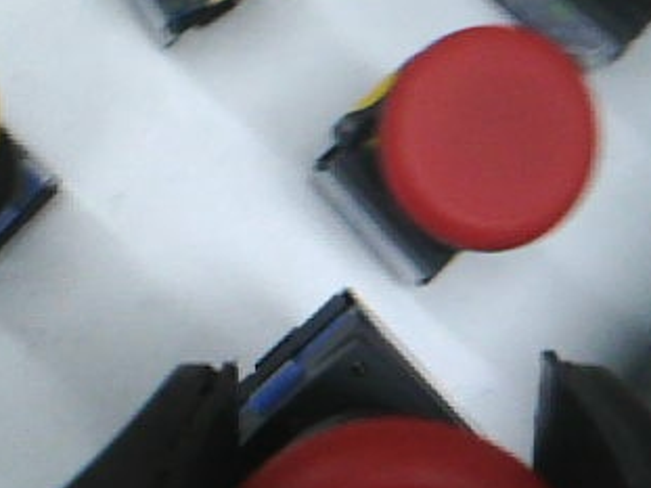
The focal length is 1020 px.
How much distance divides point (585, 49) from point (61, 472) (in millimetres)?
151

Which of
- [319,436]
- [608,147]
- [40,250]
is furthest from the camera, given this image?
[608,147]

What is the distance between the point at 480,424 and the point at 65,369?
9.5 centimetres

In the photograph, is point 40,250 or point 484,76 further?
point 40,250

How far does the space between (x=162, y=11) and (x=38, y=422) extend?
3.60 inches

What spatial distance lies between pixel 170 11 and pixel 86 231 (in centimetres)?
5.4

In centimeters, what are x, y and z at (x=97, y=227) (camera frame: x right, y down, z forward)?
(-5.0, -0.4, 23.1)

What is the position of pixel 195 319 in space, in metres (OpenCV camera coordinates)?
(-0.029, 0.017, 0.233)

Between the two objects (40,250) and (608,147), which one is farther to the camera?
(608,147)

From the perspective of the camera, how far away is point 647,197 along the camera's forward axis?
0.822 ft

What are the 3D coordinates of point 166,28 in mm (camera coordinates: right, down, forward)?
(-34, -46, 218)

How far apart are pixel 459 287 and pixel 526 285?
17 millimetres

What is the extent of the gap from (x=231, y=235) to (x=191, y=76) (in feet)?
0.124

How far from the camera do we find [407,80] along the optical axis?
0.168 m

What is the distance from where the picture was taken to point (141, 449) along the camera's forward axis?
10.3 centimetres

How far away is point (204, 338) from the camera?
0.233 m

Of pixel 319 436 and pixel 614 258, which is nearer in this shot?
pixel 319 436

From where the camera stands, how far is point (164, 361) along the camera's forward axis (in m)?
0.232

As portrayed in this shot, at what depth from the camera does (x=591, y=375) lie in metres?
0.121

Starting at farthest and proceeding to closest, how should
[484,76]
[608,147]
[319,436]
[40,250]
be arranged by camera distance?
1. [608,147]
2. [40,250]
3. [484,76]
4. [319,436]

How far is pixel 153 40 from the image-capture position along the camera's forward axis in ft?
0.772

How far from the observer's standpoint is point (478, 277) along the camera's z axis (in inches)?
9.58

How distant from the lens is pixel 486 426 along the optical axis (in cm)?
24.2
